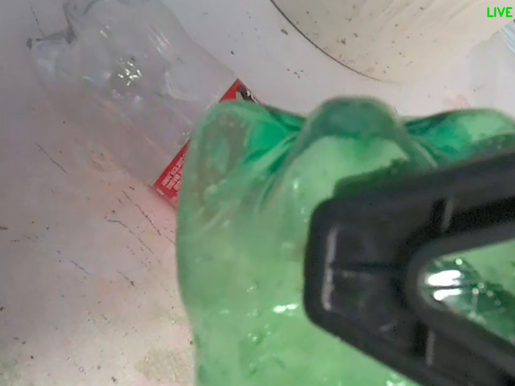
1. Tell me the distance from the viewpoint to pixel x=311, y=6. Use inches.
13.5 inches
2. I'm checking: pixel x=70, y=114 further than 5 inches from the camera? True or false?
true
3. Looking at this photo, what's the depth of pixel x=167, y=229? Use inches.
10.5 inches
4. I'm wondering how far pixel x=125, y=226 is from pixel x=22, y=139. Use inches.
2.2 inches
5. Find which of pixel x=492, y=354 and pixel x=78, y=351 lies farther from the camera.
pixel x=78, y=351
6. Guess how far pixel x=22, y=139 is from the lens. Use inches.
9.9 inches
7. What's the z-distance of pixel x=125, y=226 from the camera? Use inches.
10.2 inches
